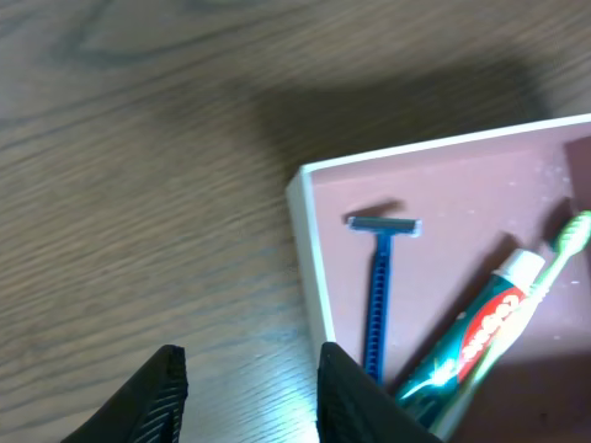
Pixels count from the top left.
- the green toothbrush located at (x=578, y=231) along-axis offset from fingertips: 151 mm
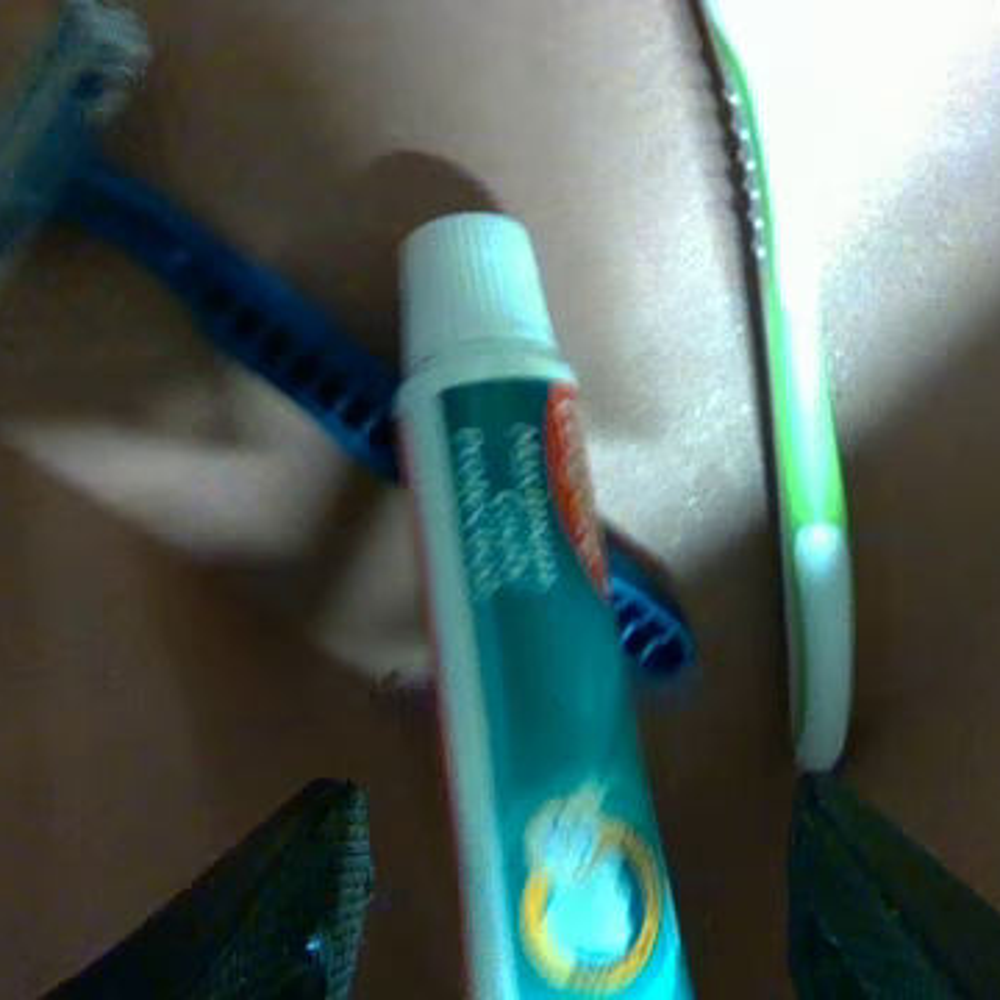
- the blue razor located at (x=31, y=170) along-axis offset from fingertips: 38 mm
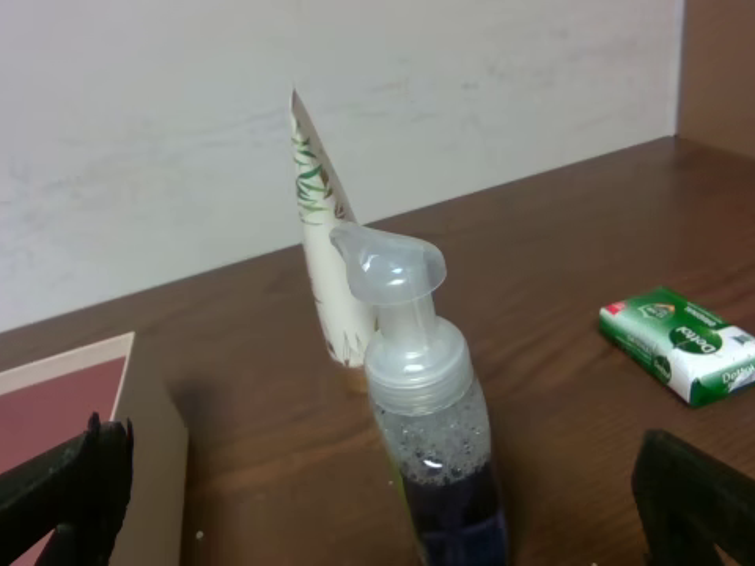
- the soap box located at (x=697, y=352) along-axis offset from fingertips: 184 mm
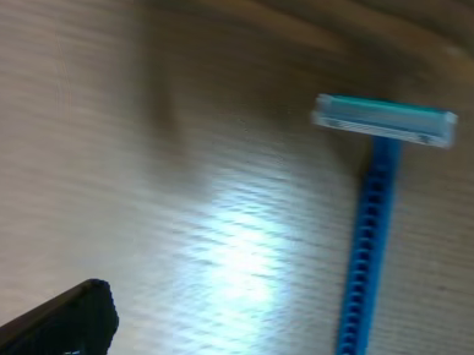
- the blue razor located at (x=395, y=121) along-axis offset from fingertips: 47 mm
